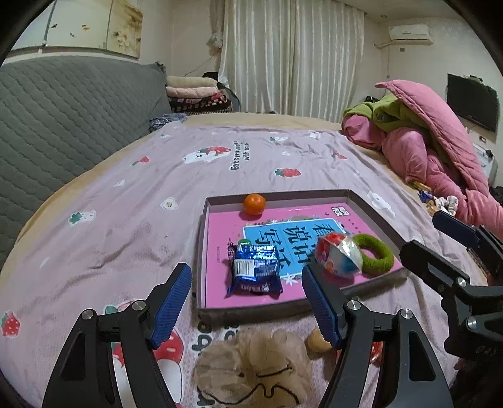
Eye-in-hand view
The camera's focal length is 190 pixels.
Which way, closer to the camera or farther from it, must the beige scrunchie be carried to arrive at the shallow cardboard tray near <201, 251>?
A: farther
B: closer
A

Is the blue snack packet wider than what fits between fingers that open to 1.1 in?
A: No
B: Yes
B

The wrapped egg toy is the destination. Which way should the beige scrunchie be pushed: left or right?
A: left
B: right
B

the move from the blue snack packet near <255, 273> to the shallow cardboard tray near <201, 251> in camera left/right, up/down, forward/back?
A: 2.7 in to the left, then 0.7 in up, then 1.5 in forward
B: 2.7 in to the right, then 0.7 in up, then 1.5 in forward
A

